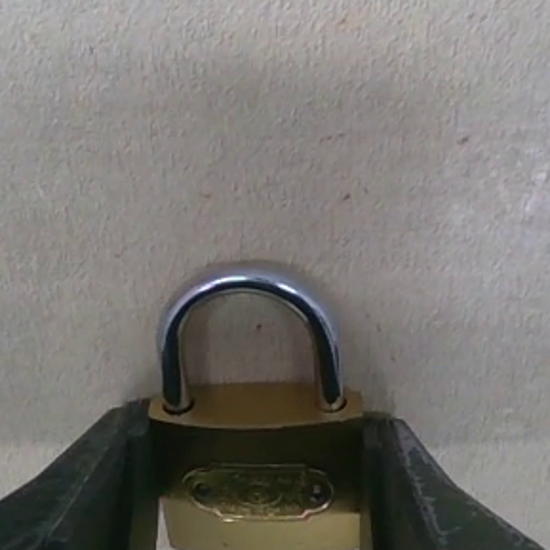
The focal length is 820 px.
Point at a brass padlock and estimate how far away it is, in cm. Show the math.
Position in the image: (254, 450)
Opposite edges: (151, 412), (362, 412)
Size in pixels = 362 - 151 = 211 px
True size: about 3.6 cm
Depth = focal length * true size / size in pixels = 820 * 3.6 / 211 = 14.0 cm
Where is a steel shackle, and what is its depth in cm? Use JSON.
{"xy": [271, 280], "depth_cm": 13.3}
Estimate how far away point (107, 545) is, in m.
0.091
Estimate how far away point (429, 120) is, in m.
0.123
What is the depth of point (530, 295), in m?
0.137
